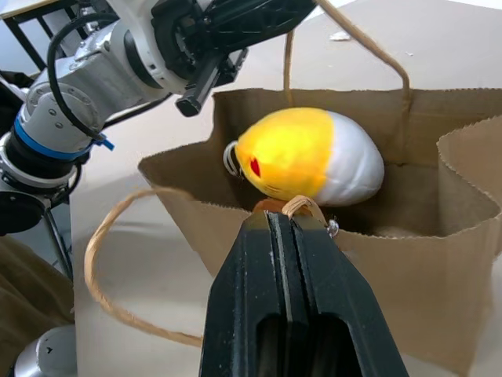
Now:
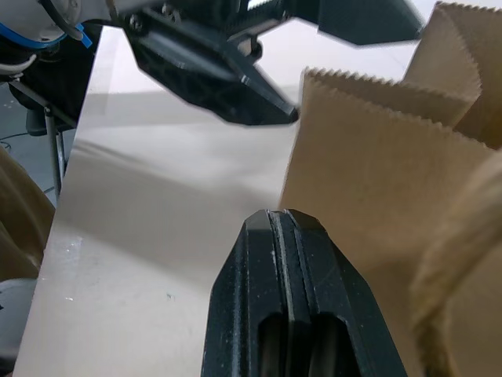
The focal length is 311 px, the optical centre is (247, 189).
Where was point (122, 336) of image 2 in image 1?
[145, 310]
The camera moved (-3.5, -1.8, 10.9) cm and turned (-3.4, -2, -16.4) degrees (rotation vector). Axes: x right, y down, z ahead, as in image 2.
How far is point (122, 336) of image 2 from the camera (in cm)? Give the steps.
In image 1: (145, 310)
Lens distortion: small
Without the rotation = (145, 310) rotated by (3.4, 2, 16.4) degrees = (132, 257)
Disparity in y = 257 − 336 = -79 px
Pixels from centre = 257 − 189 = 68 px
Depth = (focal length × move down − pixels from centre × move ahead) ÷ disparity = (311 × (-1.8) − 68 × 10.9) ÷ (-79) = (-559.8 − 741.2) ÷ (-79) = -1301 ÷ (-79) = 16.5 cm
